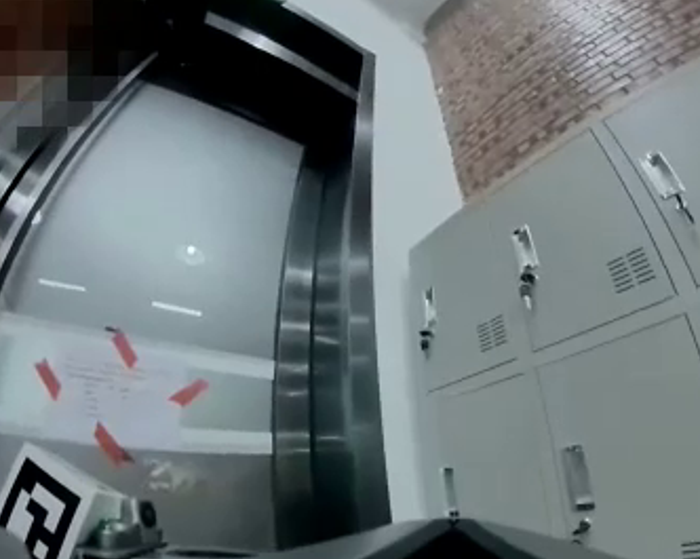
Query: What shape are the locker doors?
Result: The locker doors are rectangular.
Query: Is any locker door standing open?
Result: No, none in view.
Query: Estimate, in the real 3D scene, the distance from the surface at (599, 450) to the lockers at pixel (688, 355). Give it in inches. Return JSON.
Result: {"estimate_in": 7.6}
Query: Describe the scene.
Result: A tilted view shows a glossy, pale panel in a shiny metal frame, with a sheet of paper held on by red tape. To the right are grey lockers with handles and keys, and a brick wall rises above them. A black-and-white square marker is visible in the lower left corner.
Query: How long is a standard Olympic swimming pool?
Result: 50 metres
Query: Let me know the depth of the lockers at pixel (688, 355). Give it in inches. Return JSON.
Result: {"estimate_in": 10.0}
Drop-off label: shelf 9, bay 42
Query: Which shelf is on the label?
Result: The label says shelf 9.
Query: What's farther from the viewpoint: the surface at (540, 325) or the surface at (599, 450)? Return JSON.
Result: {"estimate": "surface at (540, 325)"}
